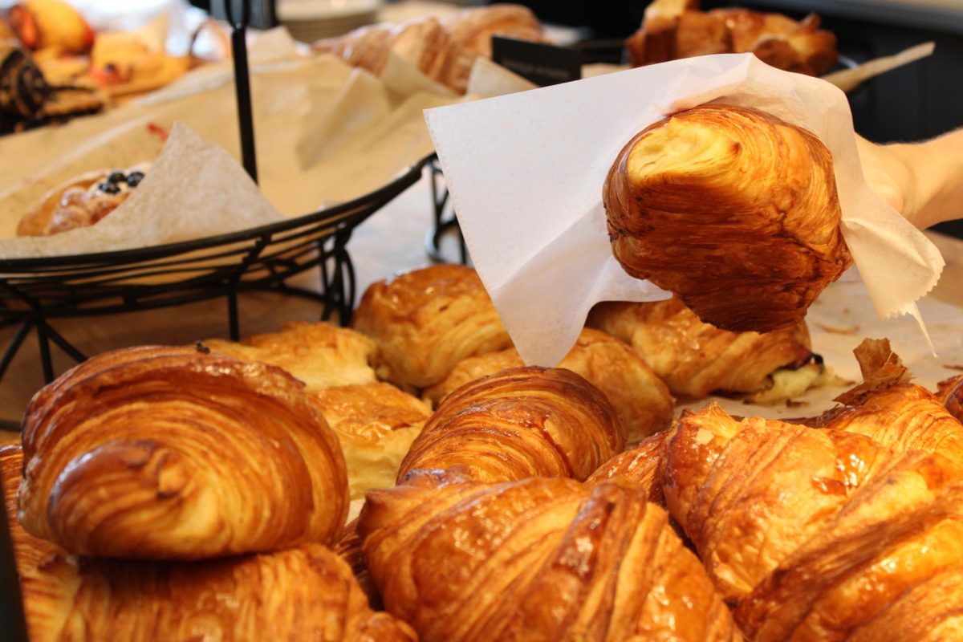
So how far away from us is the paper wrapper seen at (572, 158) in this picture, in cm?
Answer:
Around 57.9 centimetres.
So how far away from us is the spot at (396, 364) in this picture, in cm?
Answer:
Around 72.1 centimetres.
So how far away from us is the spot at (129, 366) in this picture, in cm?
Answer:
Around 43.2 centimetres.
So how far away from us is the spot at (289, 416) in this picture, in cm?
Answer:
Around 44.2 centimetres.
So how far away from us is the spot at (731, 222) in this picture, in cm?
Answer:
Around 49.9 centimetres.
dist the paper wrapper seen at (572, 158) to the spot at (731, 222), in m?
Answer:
About 0.099 metres, straight-line.
